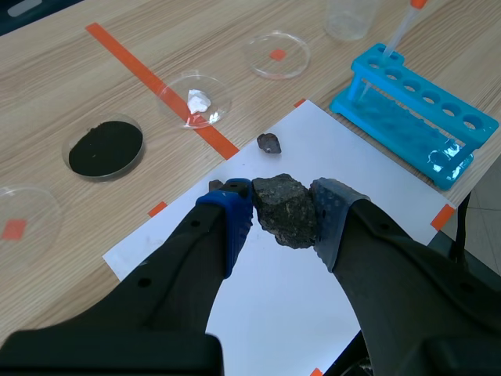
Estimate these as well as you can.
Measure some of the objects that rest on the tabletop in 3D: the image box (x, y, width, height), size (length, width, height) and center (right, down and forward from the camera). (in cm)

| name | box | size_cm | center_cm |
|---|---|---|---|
| blue test tube rack | [330, 44, 169, 146] | [15.7, 8.3, 7.3] | [18.2, -8.4, 33.9] |

